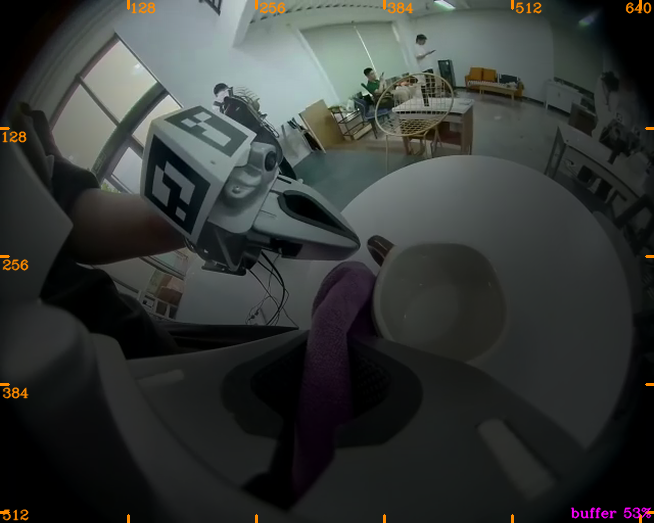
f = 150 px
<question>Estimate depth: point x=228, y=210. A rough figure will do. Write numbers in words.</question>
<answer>Ninety-nine millimetres</answer>
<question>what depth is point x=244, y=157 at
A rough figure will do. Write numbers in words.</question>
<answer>One hundred millimetres</answer>
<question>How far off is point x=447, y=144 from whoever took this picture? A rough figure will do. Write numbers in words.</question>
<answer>Nine hundred forty millimetres</answer>
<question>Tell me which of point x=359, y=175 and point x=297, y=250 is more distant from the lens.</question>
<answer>Point x=359, y=175</answer>
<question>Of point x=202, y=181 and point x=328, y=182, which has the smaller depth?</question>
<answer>Point x=202, y=181</answer>
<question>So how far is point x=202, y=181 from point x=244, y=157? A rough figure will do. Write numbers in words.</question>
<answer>Thirty-seven millimetres</answer>
